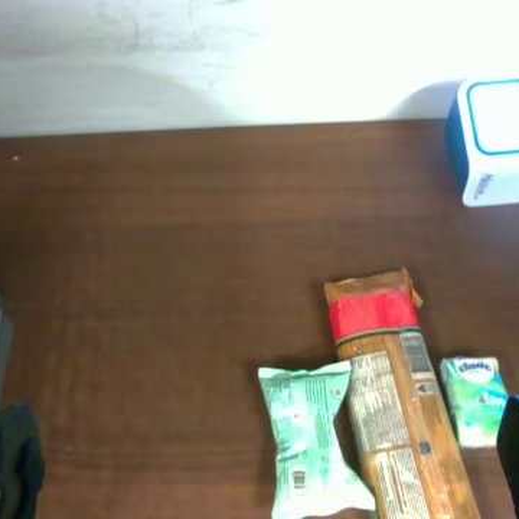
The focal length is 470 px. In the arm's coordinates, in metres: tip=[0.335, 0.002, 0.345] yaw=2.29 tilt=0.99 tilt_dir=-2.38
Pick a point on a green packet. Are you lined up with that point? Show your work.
Green packet: at (470, 375)
Where the gripper would land, going straight down: (294, 508)
Gap right in the picture ≈ 0.160 m
Gap up in the picture ≈ 0.106 m
Picture right, in the arm's axes = (cos(yaw), sin(yaw)) = (cos(2.29), sin(2.29)) = (-0.659, 0.752)
Picture up, in the arm's axes = (-sin(yaw), cos(yaw)) = (-0.752, -0.659)
Move = gap right · picture right + gap up · picture up = 0.160 · (-0.659, 0.752) + 0.106 · (-0.752, -0.659) = (-0.185, 0.050) m
Goal = tip + move = (0.335, 0.002) + (-0.185, 0.050) = (0.150, 0.052) m
Length of the move = √((-0.185)² + 0.050²) = 0.192 m
Lined up (within 0.02 m)? 0.192 ≥ 0.02, so no
